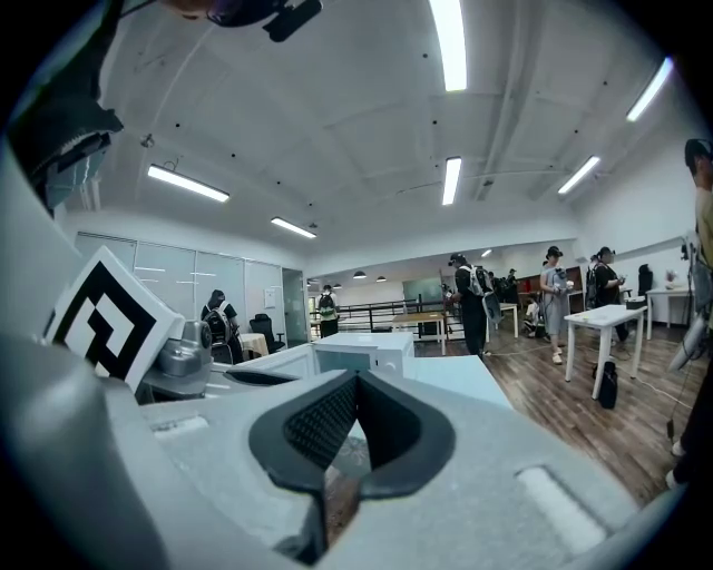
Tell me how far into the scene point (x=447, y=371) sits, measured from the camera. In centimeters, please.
approximately 81.8 centimeters

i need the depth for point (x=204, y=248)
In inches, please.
approximately 96.4 inches

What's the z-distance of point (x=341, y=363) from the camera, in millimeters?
approximately 925 millimeters

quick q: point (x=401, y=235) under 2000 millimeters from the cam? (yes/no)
no

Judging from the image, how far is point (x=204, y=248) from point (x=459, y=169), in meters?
approximately 4.346 meters

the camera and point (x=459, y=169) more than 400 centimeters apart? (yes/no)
no

